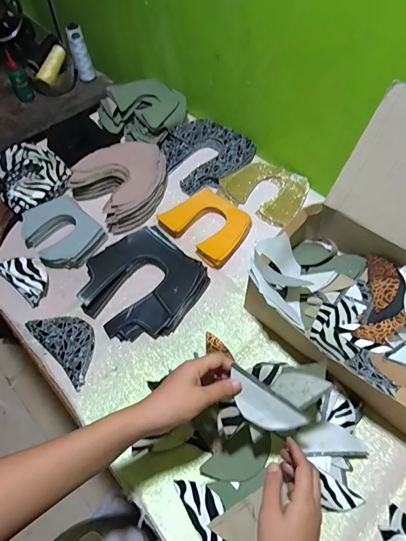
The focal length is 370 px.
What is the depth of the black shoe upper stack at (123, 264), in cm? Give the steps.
Edge pixels: (176, 245), (107, 334)
Real size: about 19.3 cm
Size in the image = sqrt((176 - 107)^2 + (334 - 245)^2) = 113 px
Depth = focal length * real size / size in the image = 370 * 19.3 / 113 = 63.2 cm
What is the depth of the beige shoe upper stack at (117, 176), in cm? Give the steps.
Edge pixels: (68, 185), (166, 185)
Real size: about 20.1 cm
Size in the image = 166 - 68 = 98 px
Depth = focal length * real size / size in the image = 370 * 20.1 / 98 = 75.9 cm
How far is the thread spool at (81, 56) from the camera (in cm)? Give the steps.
Edge pixels: (70, 23), (90, 81)
Real size: about 16.7 cm
Size in the image = sqrt((90 - 70)^2 + (81 - 23)^2) = 61 px
Depth = focal length * real size / size in the image = 370 * 16.7 / 61 = 101.3 cm
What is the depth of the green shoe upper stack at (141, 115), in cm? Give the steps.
Edge pixels: (97, 111), (186, 111)
Real size: about 20.9 cm
Size in the image = 186 - 97 = 89 px
Depth = focal length * real size / size in the image = 370 * 20.9 / 89 = 86.9 cm
